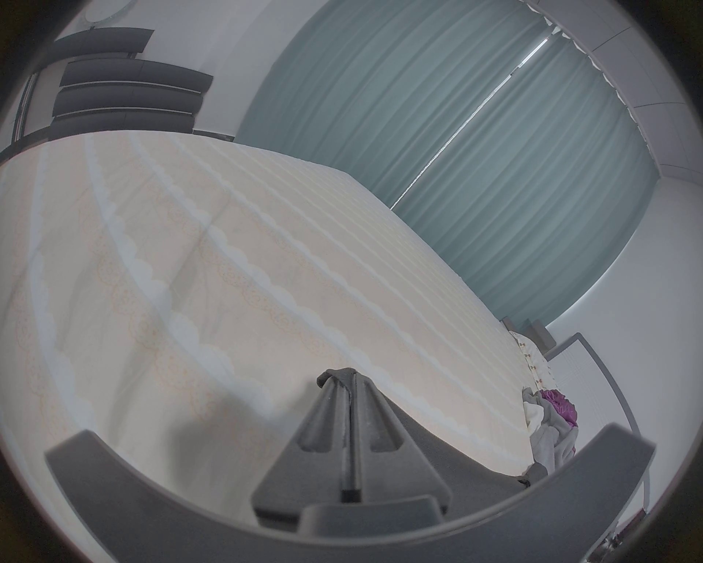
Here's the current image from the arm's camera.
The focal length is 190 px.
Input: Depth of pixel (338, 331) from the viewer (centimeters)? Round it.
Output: 17
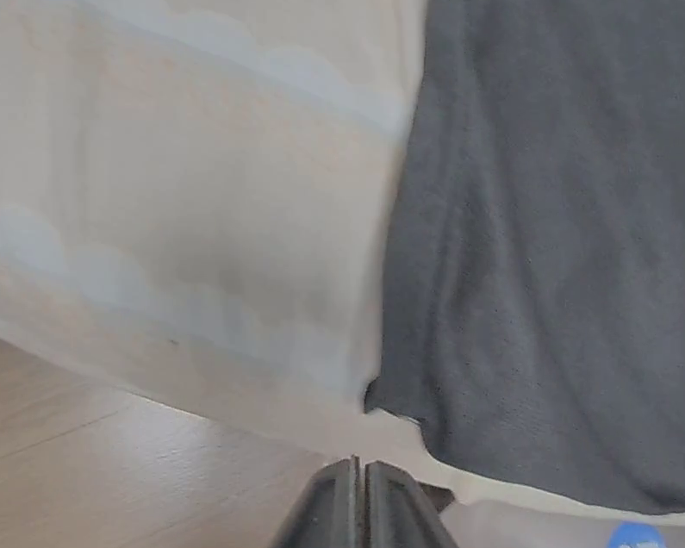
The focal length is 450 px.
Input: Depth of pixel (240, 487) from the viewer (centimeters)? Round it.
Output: 49
